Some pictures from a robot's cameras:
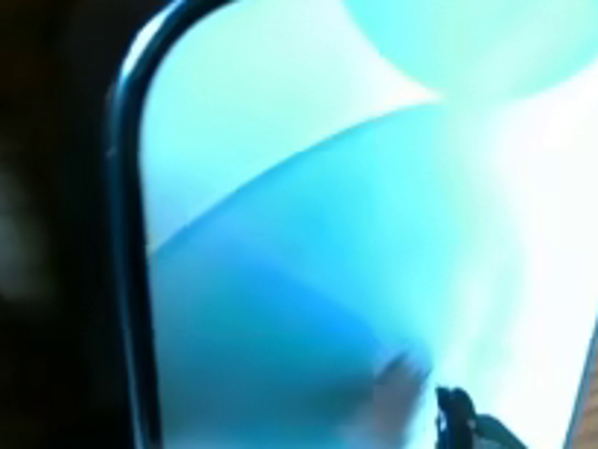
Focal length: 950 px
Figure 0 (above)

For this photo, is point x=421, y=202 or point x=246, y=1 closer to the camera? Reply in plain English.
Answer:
Should be point x=246, y=1.
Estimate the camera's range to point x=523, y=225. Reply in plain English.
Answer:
It's about 0.103 m away.
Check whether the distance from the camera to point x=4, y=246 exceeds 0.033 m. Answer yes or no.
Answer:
yes
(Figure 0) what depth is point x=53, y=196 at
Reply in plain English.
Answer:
It's 0.079 m away.
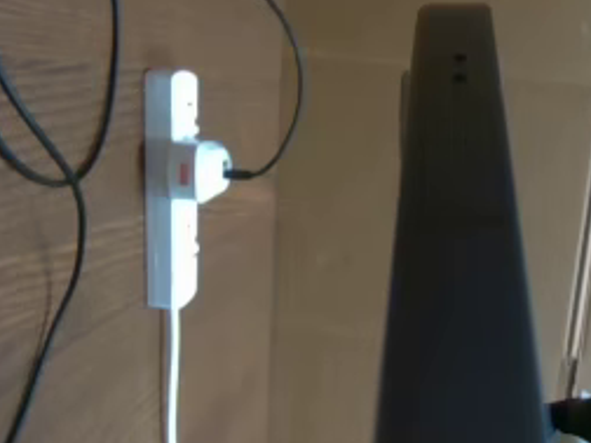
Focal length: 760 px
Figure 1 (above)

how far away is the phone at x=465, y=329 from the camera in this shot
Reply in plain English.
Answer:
I'd say 0.081 m.
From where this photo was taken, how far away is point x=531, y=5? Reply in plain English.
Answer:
Around 0.966 m.
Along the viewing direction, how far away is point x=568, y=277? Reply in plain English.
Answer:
1.006 m from the camera.
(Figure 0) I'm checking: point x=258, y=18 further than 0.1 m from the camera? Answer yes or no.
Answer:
no
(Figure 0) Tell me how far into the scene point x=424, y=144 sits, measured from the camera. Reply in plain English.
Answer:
It's roughly 0.083 m from the lens.
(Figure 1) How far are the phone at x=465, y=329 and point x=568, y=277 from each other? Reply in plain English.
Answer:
roughly 0.994 m
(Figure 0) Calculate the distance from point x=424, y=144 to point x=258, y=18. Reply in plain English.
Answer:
approx 0.025 m
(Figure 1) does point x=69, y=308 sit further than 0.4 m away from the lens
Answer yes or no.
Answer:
yes
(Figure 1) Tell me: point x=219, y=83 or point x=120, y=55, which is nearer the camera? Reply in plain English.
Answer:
point x=120, y=55
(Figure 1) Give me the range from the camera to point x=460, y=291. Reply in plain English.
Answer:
0.086 m or so.
